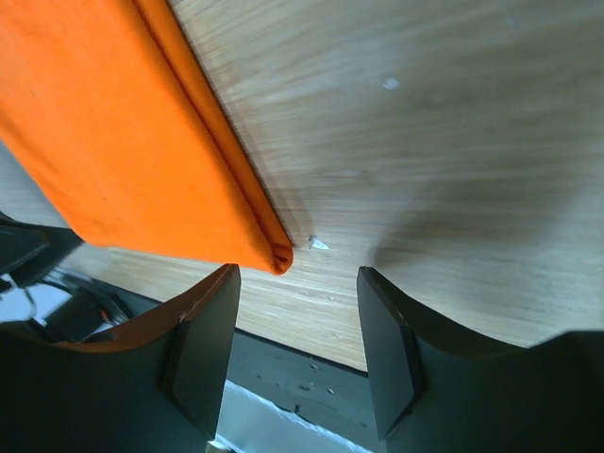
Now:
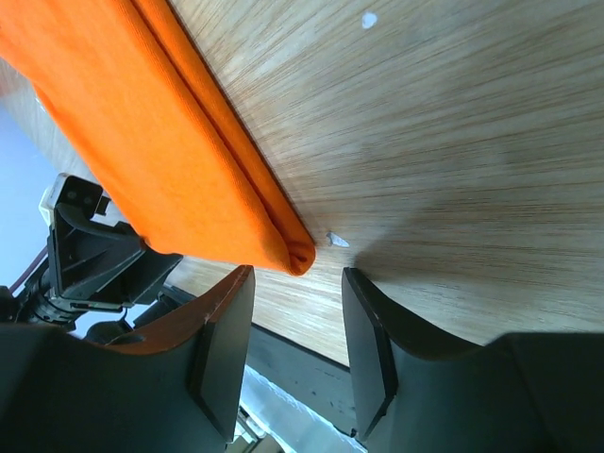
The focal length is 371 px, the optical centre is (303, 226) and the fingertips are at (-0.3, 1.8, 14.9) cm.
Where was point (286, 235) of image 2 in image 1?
[270, 239]
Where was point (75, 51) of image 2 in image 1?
[32, 37]
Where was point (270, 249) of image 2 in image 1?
[255, 251]
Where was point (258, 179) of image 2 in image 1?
[248, 188]
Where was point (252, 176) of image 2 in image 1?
[244, 185]
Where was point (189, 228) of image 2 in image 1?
[148, 226]
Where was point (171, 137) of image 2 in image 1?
[151, 138]
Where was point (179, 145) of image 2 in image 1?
[160, 148]
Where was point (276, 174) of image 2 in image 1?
[265, 184]
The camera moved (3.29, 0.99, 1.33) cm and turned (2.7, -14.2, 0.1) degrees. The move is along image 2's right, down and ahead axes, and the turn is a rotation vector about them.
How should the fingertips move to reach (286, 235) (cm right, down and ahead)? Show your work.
Same point in image 1: (270, 239)
Lens distortion: small
Without the rotation = (270, 239) rotated by (-2.7, 14.2, -0.1) degrees = (363, 257)
Disparity in x = 363 - 286 = 77 px
Pixels from centre = 363 - 303 = 60 px
Depth = (focal length · move right - pixels from centre · move ahead) / disparity = (371 · 3.29 - 60 · 1.33) / 77 = (1220.59 - 79.8) / 77 = 1140.79 / 77 = 14.8 cm
Right of the camera = (x - centre x) · depth / focal length = (286 - 303) · 14.8 / 371 = -0.7 cm
Down from the camera = (y - centre y) · depth / focal length = (235 - 226) · 14.8 / 371 = 0.4 cm
Offset = (right, down, depth) - fingertips = (-0.7, 0.4, 14.8) - (-0.3, 1.8, 14.9) = (-0.4, -1.4, -0.1) cm
Between the fingers? maybe
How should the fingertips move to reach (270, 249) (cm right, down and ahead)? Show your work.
Same point in image 1: (255, 251)
Lens distortion: small
Without the rotation = (255, 251) rotated by (-2.7, 14.2, -0.1) degrees = (347, 269)
Disparity in x = 347 - 270 = 77 px
Pixels from centre = 347 - 303 = 44 px
Depth = (focal length · move right - pixels from centre · move ahead) / disparity = (371 · 3.29 - 44 · 1.33) / 77 = (1220.59 - 58.52) / 77 = 1162.07 / 77 = 15.1 cm
Right of the camera = (x - centre x) · depth / focal length = (270 - 303) · 15.1 / 371 = -1.3 cm
Down from the camera = (y - centre y) · depth / focal length = (249 - 226) · 15.1 / 371 = 0.9 cm
Offset = (right, down, depth) - fingertips = (-1.3, 0.9, 15.1) - (-0.3, 1.8, 14.9) = (-1.0, -0.9, 0.2) cm
Between the fingers? maybe
